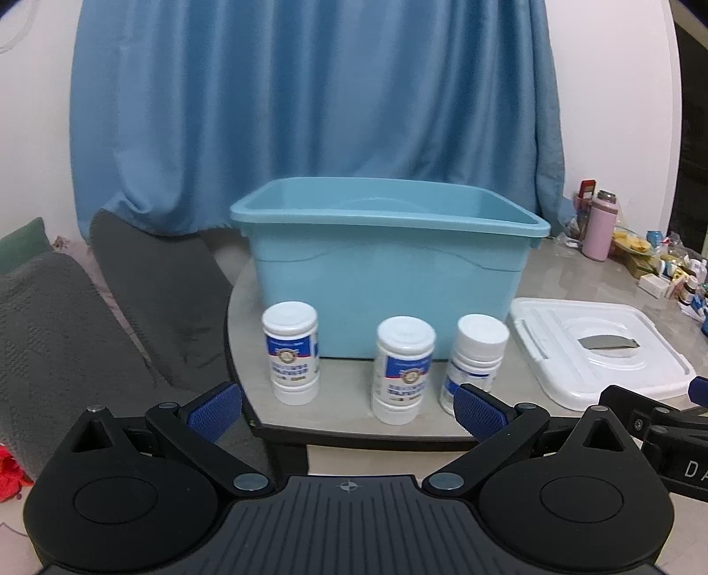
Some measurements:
<question>Always grabbing the rightmost remaining item in view, which of the white bottle @ (406, 340) or the white bin lid gets picked second?</question>
<answer>the white bottle</answer>
<question>In a depth map from this camera where larger values mean farther, would the tall pink metal flask have a smaller value than the white bottle @ (406, 340)?</question>
<answer>no</answer>
<question>If the white bottle @ (406, 340) and the tall pink metal flask were packed into a tray keeping their left-to-right order from the photo, which end would the white bottle @ (406, 340) go in, right or left?</question>
<answer>left</answer>
<question>A laser rangefinder at the camera fires one pulse that strikes both the tall pink metal flask and the white bottle @ (406, 340). Does the reflection off the tall pink metal flask come back earlier?</question>
<answer>no</answer>
<question>Is the white bin lid most distant from the left or right edge of the photo?</question>
<answer>left</answer>
